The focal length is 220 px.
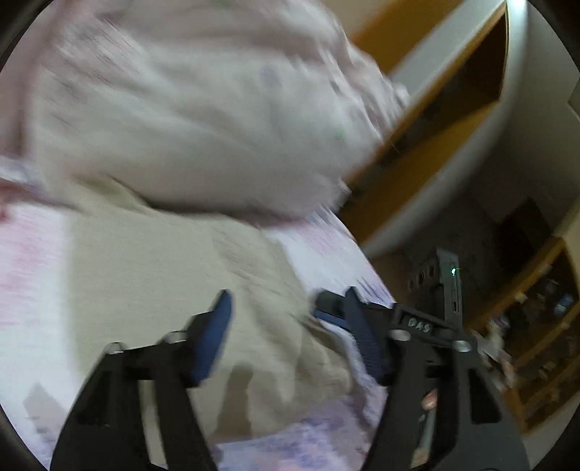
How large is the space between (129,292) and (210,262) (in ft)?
0.353

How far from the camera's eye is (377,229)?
1.604 metres

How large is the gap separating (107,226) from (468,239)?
3666mm

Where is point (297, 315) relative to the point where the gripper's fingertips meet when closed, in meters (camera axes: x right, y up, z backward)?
(0.011, -0.069, -0.148)

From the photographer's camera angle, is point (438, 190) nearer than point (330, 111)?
No

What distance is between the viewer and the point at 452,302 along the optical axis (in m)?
0.167

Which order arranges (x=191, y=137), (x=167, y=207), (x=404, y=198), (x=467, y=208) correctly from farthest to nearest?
(x=467, y=208), (x=404, y=198), (x=167, y=207), (x=191, y=137)

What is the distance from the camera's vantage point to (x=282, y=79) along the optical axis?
7.74 inches

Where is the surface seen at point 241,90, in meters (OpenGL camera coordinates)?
(-0.046, 0.142, -0.182)

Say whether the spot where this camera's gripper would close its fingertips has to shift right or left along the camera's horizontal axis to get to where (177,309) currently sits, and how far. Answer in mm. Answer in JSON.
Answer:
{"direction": "left", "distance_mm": 108}

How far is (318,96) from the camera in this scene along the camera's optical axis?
0.233m

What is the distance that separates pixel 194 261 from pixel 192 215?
81 millimetres

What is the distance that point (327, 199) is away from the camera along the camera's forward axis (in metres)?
0.457

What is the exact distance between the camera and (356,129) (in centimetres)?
30.2

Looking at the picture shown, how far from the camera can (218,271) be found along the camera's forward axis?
0.835 ft

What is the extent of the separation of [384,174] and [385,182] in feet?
0.223

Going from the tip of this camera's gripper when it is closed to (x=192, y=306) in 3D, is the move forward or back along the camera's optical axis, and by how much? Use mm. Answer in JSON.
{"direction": "forward", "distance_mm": 72}

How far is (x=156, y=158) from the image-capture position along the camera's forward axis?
18.0cm

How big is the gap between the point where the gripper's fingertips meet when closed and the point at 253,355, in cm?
12.1

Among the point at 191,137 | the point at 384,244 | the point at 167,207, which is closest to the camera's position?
the point at 191,137

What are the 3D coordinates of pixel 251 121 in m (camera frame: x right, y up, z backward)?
(-0.038, 0.118, -0.207)

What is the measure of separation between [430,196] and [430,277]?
5.903 feet

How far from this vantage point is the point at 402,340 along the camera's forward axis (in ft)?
0.228

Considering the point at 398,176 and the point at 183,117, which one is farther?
the point at 398,176

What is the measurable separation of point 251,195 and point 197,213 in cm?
8.4

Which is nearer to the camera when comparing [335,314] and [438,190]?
[335,314]

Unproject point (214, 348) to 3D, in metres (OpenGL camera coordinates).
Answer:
(-0.032, -0.048, -0.084)
